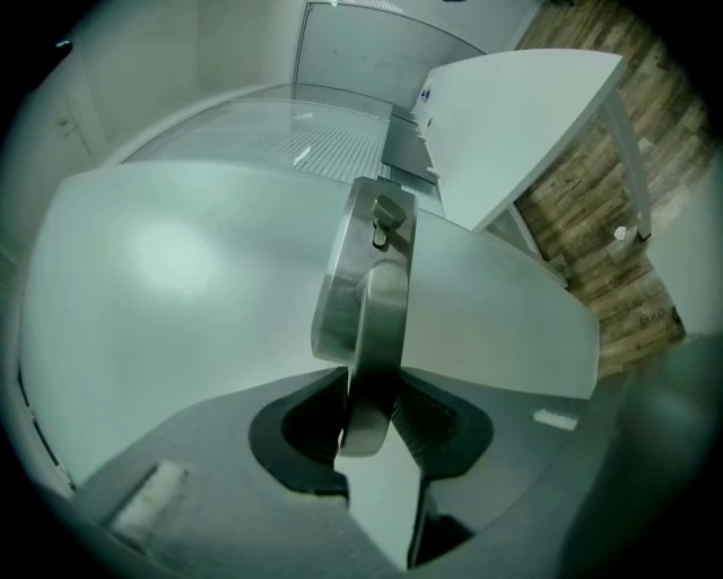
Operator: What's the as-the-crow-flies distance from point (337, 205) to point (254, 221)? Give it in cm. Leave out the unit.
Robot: 20.1
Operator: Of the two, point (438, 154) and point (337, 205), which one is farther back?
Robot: point (438, 154)
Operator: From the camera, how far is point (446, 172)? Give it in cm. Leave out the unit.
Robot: 52.3
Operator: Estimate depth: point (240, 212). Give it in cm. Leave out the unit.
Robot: 31.7
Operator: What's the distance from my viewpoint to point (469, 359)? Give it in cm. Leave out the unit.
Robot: 31.5
